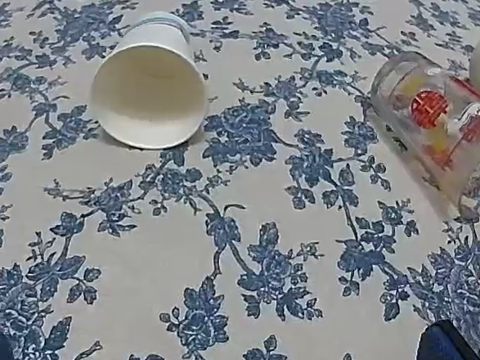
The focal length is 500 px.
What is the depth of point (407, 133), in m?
0.294
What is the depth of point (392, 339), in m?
0.224
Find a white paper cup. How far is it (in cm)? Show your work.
Location: (146, 94)
Edge pixels: (90, 101), (197, 68)
Size in the image = √((197 − 90)² + (101 − 68)²) = 112 px
True size ≈ 6.6 cm
Distance from the camera = focal length × true size / size in the image = 500 × 6.6 / 112 = 29.5 cm
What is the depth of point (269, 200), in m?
0.285
